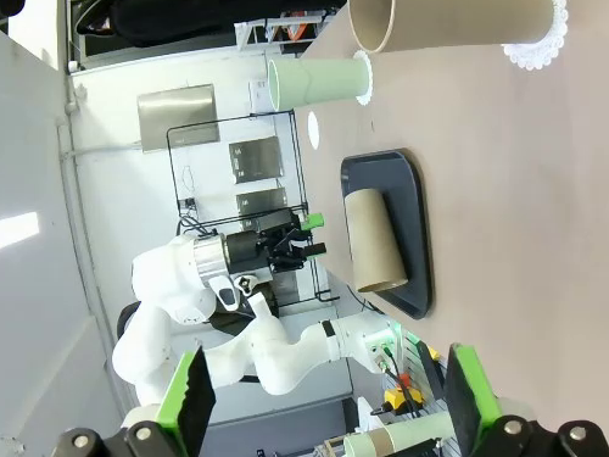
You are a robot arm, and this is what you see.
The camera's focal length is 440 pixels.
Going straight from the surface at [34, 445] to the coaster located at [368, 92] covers 2.96 meters.
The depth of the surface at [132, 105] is 4.27 meters.
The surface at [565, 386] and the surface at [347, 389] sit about 5.14 meters from each other.
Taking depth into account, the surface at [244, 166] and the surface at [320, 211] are 3.42 meters apart.
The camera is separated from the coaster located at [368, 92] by 0.73 meters.
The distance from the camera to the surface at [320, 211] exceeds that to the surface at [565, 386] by 0.84 meters.
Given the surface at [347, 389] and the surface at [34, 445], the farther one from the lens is the surface at [347, 389].
